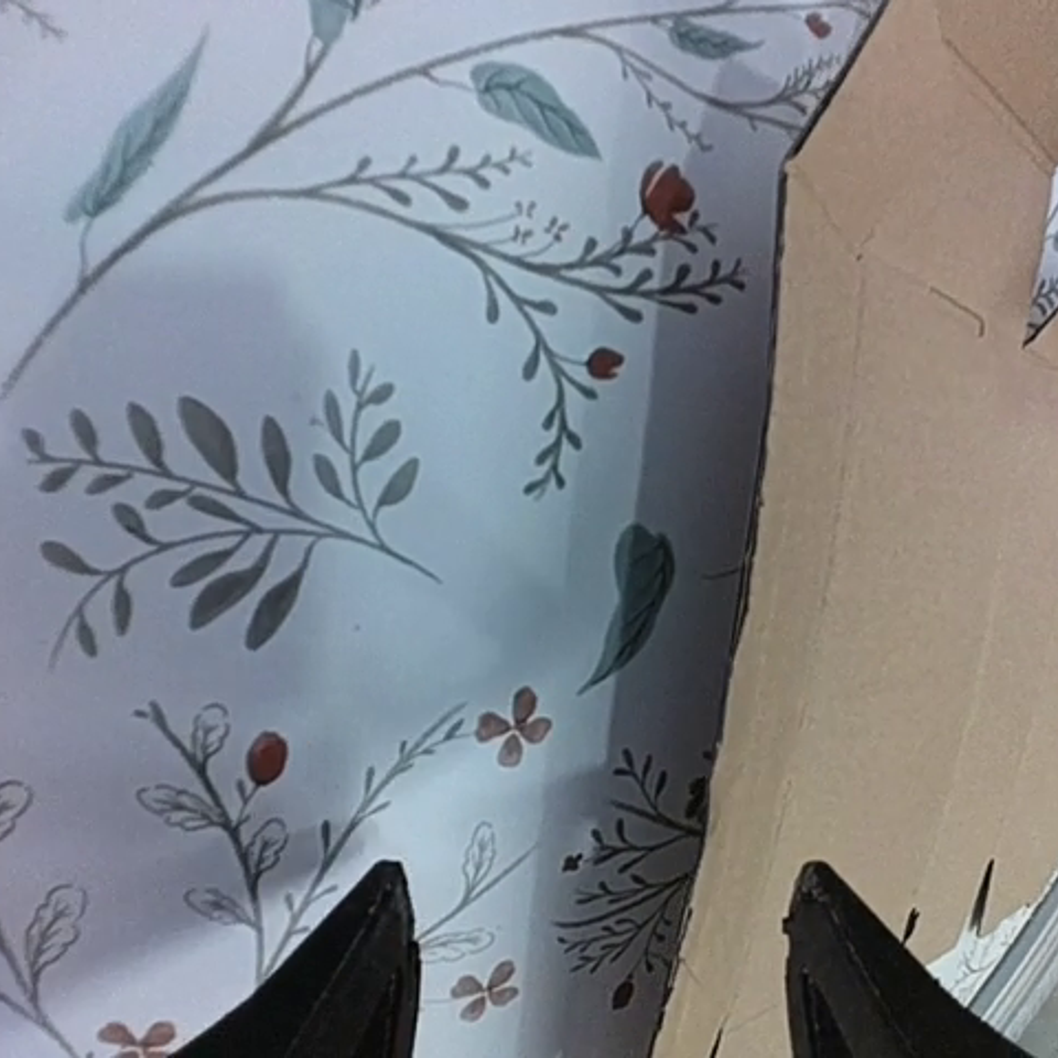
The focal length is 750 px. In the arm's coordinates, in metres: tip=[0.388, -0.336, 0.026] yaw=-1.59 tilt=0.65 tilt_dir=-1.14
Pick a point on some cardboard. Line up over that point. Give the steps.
Cardboard: pixel (946, 684)
Spot straight below the gripper: (507, 816)
Error right in the picture ≈ 0.119 m
Error up in the picture ≈ -0.004 m
Picture right, in the arm's axes = (cos(yaw), sin(yaw)) = (cos(-1.59), sin(-1.59)) = (-0.019, -1.000)
Picture up, in the arm's axes = (-sin(yaw), cos(yaw)) = (1.000, -0.019)
Move = error right × picture right + error up × picture up = 0.119 × (-0.019, -1.000) + (-0.004) × (1.000, -0.019) = (-0.006, -0.119) m
New position = tip + move = (0.388, -0.336) + (-0.006, -0.119) = (0.382, -0.455) m
Distance to move = √((-0.006)² + (-0.119)²) = 0.119 m
Already lined up (within 0.02 m)? 0.119 ≥ 0.02, so no
